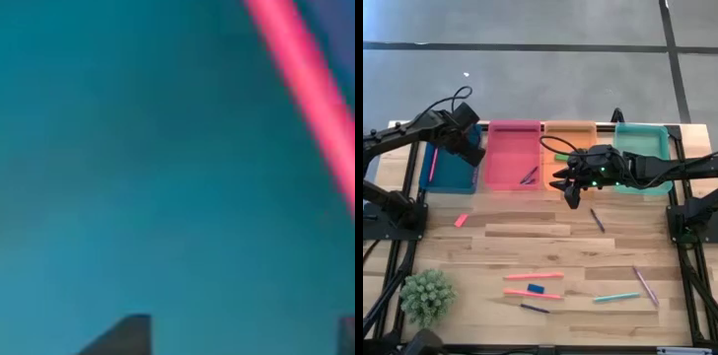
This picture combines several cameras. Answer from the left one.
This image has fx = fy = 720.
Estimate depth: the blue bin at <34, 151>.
Depth: 7.9 in.

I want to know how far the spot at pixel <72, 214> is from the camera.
Depth: 7.9 in.

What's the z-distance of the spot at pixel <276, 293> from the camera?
It's 7.6 in away.

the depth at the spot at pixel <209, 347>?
Close to 7.7 in.

